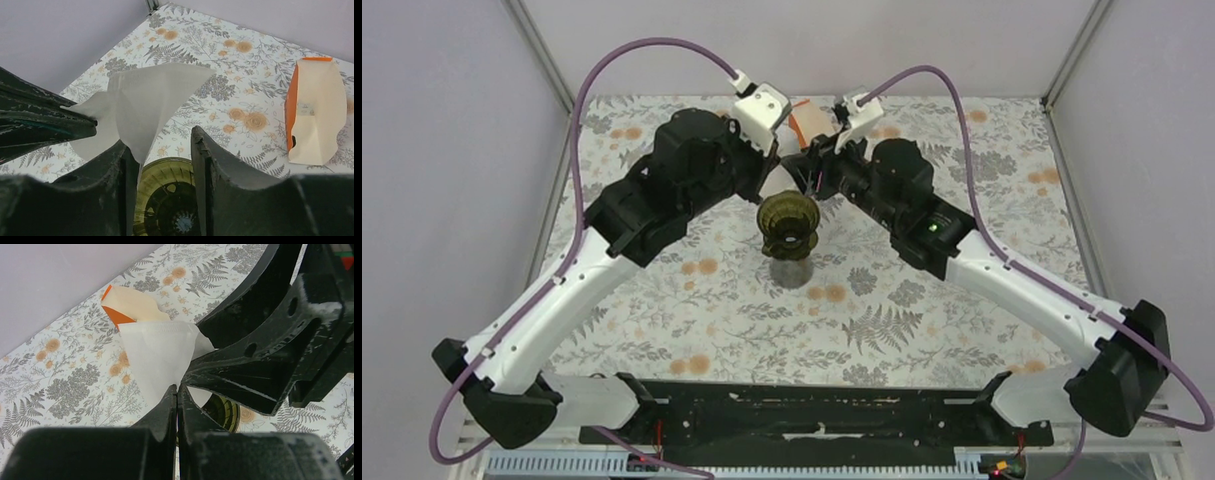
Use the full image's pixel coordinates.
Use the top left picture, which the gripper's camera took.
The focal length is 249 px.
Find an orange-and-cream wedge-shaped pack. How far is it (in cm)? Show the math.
Pixel: (315, 109)
Edge pixels: (316, 57), (316, 165)
Size in the image = 165 − 57 = 108 px
True size ≈ 18.7 cm
Distance from the camera = focal length × true size / size in the image = 249 × 18.7 / 108 = 43.1 cm
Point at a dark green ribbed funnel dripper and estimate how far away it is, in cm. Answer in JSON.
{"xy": [167, 209], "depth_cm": 30.6}
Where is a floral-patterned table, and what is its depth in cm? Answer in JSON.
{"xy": [233, 85], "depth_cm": 56.9}
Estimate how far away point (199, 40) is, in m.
0.683
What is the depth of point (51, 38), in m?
0.672
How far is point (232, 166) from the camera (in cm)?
8.6
